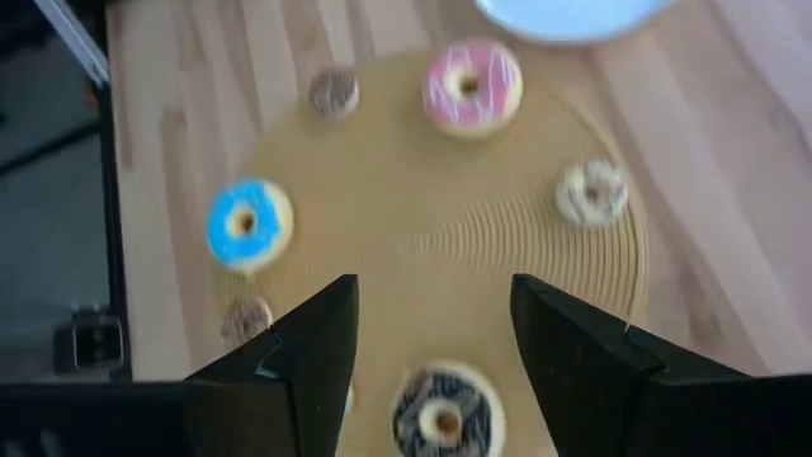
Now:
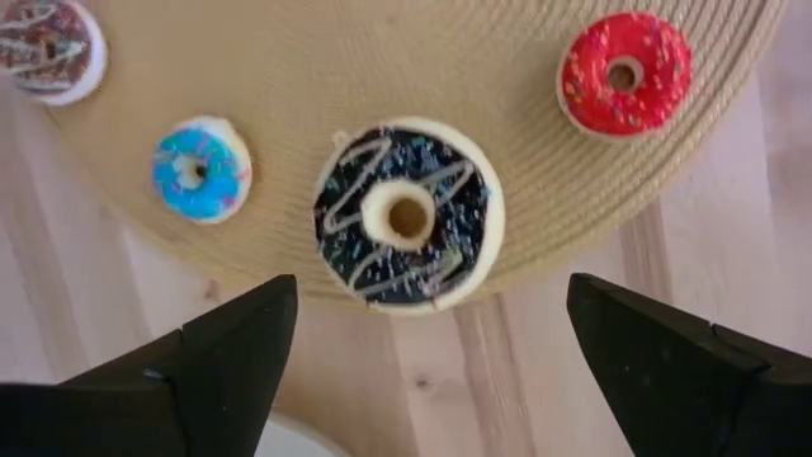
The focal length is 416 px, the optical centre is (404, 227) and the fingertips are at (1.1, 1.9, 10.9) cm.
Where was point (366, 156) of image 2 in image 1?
[420, 388]
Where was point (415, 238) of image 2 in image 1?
[452, 433]
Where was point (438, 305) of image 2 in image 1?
out of view
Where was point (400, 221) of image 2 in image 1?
[443, 422]
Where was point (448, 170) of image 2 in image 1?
[468, 398]
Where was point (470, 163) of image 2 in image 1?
[480, 394]
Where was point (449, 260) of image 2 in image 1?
[471, 452]
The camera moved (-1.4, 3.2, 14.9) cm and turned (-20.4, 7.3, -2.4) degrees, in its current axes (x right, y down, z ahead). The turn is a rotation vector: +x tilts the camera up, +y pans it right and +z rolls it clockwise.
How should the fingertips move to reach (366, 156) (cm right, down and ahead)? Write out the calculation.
Same point in image 1: (420, 388)
Lens distortion: small
Without the rotation = (420, 388) rotated by (20.4, -7.3, 2.4) degrees = (364, 232)
Parallax in y = 232 - 156 = 76 px
Pixels from centre = 232 - 227 = 5 px
Depth = (focal length * move down - pixels from centre * move ahead) / parallax = (416 * 3.2 - 5 * 14.9) / 76 = (1331.2 - 74.5) / 76 = 1256.7 / 76 = 16.5 cm
Right of the camera = (x - centre x) * depth / focal length = (366 - 404) * 16.5 / 416 = -1.5 cm
Down from the camera = (y - centre y) * depth / focal length = (156 - 227) * 16.5 / 416 = -2.8 cm
Offset = (right, down, depth) - fingertips = (-1.5, -2.8, 16.5) - (1.1, 1.9, 10.9) = (-2.6, -4.7, 5.6) cm
Would closing now pinch that exact spot? no
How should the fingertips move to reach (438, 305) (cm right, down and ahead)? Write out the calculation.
Same point in image 1: out of view, so can't triangulate
Depth by eye: about 16.9 cm
Right of the camera = (x - centre x) * depth / focal length = (438 - 404) * 16.9 / 416 = 1.4 cm
Down from the camera = (y - centre y) * depth / focal length = (305 - 227) * 16.9 / 416 = 3.2 cm
Offset = (right, down, depth) - fingertips = (1.4, 3.2, 16.9) - (1.1, 1.9, 10.9) = (0.3, 1.3, 6.0) cm
Would closing now pinch that exact spot? no
